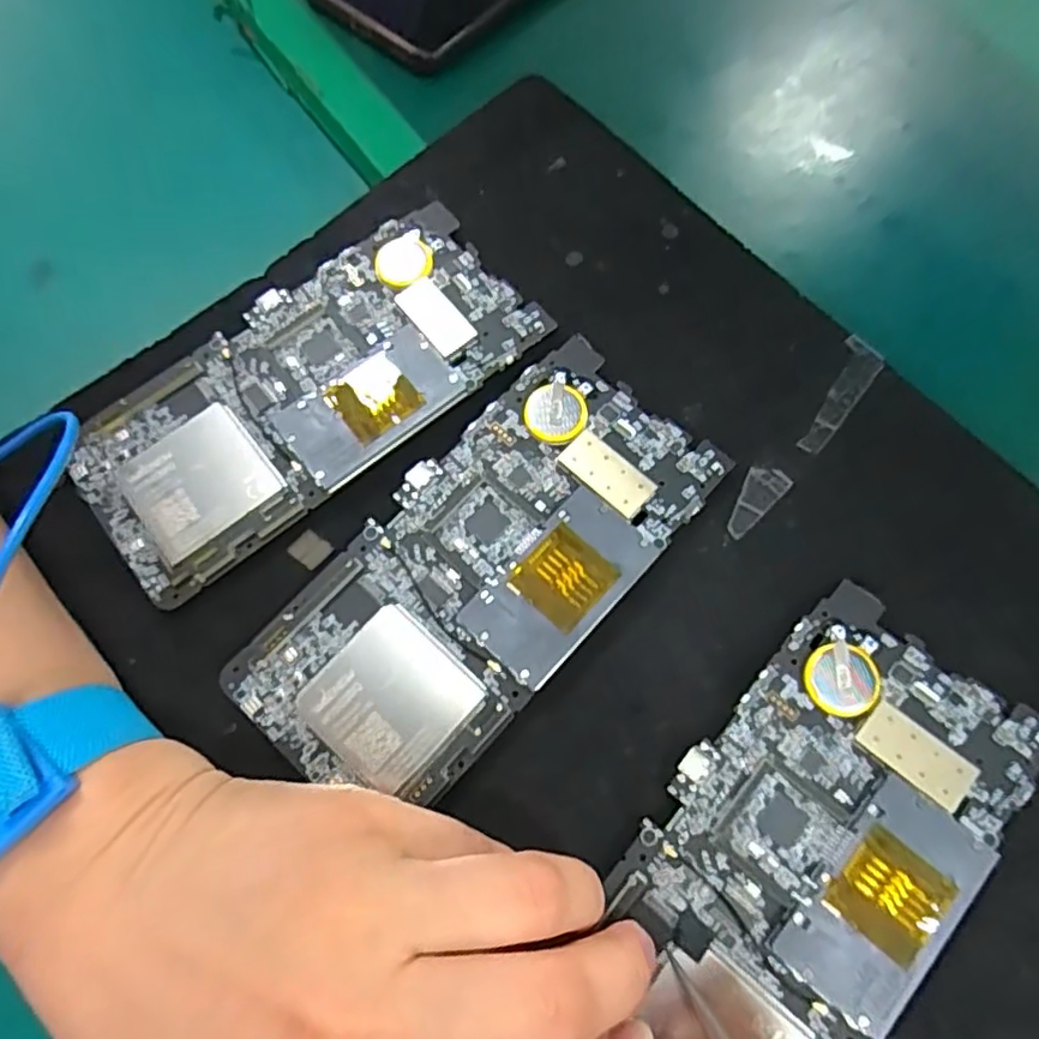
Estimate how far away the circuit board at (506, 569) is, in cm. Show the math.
Opposite edges: (642, 407), (296, 769)
Physical span ≈ 15.2 cm
Span in pixels = √((642 - 296)² + (769 - 407)²) = 501 px
Focal length ≈ 730 px
Depth = focal length × physical span / span in pixels = 730 × 15.2 / 501 = 22.1 cm
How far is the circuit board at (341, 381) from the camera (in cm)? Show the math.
Opposite edges: (105, 531), (479, 258)
Physical span ≈ 15.4 cm
Span in pixels = √((479 - 105)² + (531 - 258)²) = 463 px
Depth = focal length × physical span / span in pixels = 730 × 15.4 / 463 = 24.3 cm
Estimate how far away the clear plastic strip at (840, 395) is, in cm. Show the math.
Opposite edges: (867, 344), (814, 455)
Physical span ≈ 4.0 cm
Span in pixels = √((867 - 814)² + (455 - 344)²) = 123 px
Depth = focal length × physical span / span in pixels = 730 × 4.0 / 123 = 23.7 cm
